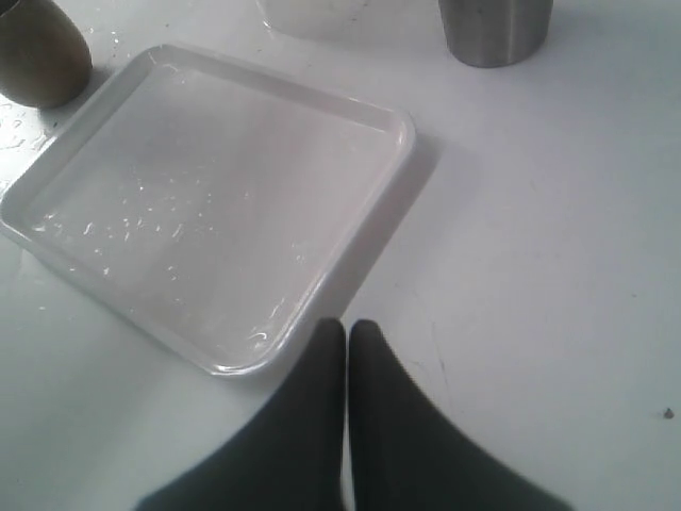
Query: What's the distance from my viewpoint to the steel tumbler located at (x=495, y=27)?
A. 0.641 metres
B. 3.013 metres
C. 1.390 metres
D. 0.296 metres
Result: D
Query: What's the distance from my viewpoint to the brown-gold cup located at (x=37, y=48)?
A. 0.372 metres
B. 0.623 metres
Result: A
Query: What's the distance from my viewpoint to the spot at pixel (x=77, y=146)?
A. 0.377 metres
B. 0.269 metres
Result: A
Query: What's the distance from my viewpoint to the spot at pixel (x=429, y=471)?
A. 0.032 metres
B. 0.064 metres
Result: B
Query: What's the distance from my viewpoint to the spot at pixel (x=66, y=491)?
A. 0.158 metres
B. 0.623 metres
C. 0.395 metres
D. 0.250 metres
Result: D
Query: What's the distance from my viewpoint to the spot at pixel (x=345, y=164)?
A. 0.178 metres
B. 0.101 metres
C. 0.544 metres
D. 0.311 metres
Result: D
